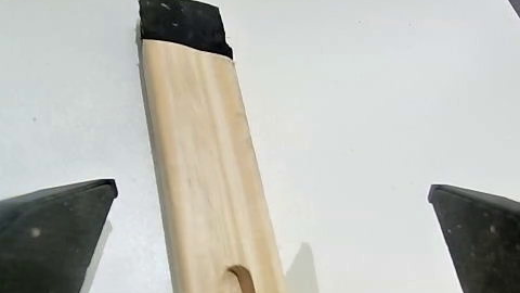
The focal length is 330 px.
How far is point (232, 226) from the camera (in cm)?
12.3
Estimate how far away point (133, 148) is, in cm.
13.0
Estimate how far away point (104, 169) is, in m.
0.124
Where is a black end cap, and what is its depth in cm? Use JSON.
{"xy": [182, 21], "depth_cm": 14.7}
